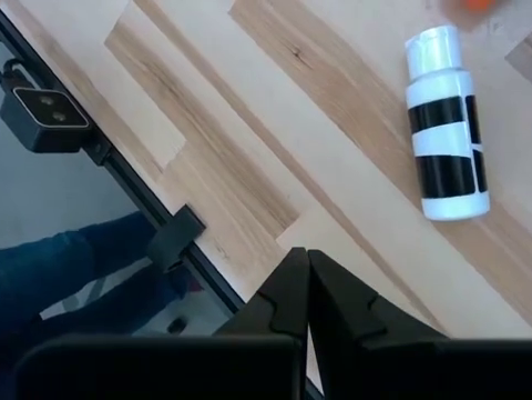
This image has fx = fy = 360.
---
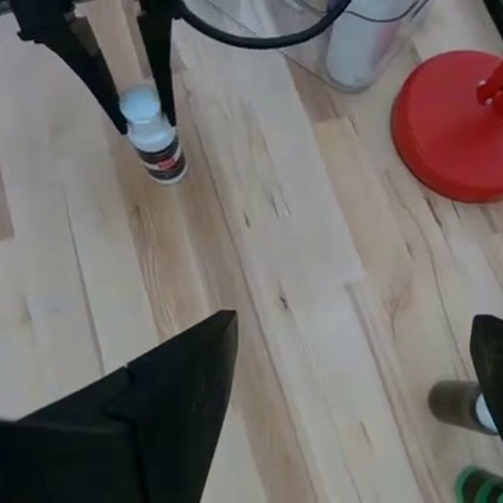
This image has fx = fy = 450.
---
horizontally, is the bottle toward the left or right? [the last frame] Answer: Left.
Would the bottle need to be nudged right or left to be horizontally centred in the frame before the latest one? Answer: Left.
